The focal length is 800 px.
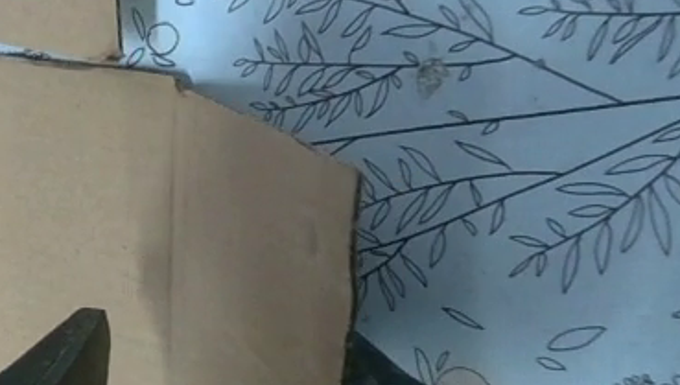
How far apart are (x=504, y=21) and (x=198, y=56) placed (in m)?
0.055

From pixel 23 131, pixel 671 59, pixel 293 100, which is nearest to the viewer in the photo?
pixel 671 59

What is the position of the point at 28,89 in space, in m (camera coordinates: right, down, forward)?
(-0.066, -0.022, 0.163)

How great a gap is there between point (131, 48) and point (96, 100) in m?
0.013

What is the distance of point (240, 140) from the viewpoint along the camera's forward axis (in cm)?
14.7

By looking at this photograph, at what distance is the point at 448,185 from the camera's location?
5.43 inches

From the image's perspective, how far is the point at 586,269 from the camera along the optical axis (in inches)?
5.25

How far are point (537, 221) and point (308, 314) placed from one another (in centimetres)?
4.2

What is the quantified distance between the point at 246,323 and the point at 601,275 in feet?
0.205

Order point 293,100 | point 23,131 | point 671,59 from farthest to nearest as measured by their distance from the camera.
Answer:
point 23,131
point 293,100
point 671,59

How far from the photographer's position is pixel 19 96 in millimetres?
164

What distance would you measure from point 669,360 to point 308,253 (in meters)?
0.060

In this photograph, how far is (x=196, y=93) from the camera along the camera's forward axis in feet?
0.494

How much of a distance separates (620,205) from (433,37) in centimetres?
3.9

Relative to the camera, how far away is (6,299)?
179mm

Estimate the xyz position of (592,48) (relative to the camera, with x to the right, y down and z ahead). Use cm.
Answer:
(3.6, -2.1, 12.6)

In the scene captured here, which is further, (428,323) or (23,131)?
(23,131)

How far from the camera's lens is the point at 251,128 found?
14.6 centimetres

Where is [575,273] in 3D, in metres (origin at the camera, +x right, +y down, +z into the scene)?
(0.037, 0.013, 0.134)

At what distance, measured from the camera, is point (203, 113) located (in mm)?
149

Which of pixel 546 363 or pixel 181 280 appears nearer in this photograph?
pixel 546 363

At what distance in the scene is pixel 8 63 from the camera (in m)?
0.163

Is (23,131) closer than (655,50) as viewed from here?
No
